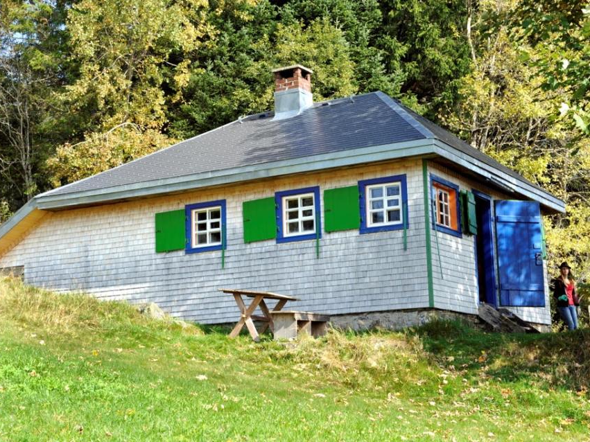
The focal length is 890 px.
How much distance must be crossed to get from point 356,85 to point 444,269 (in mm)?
15430

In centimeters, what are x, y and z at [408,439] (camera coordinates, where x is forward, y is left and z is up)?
(895, -115, -221)

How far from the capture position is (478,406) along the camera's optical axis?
39.7ft

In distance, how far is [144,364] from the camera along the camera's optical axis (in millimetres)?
13074

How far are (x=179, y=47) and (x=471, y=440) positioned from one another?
2536cm

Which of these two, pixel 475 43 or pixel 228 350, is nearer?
pixel 228 350

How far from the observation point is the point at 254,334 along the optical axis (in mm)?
16106

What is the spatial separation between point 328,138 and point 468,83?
43.4ft

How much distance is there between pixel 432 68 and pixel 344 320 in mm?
19063

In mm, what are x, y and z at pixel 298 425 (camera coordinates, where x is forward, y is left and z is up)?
(9164, -36, -2118)

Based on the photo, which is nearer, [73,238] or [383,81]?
[73,238]

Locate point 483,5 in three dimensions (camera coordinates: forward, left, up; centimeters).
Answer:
(3182, -676, 772)

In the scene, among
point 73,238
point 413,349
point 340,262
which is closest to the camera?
point 413,349

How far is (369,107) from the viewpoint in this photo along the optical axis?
66.1 feet

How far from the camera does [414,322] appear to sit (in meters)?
16.7

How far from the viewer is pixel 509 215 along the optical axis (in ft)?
64.7

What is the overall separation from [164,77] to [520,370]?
74.4 ft

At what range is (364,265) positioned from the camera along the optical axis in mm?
17351

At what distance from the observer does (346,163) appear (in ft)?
56.5

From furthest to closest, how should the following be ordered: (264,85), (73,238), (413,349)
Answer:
(264,85), (73,238), (413,349)

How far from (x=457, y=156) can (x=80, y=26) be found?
56.1ft

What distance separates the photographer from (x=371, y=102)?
67.0 ft

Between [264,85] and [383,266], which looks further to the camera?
[264,85]
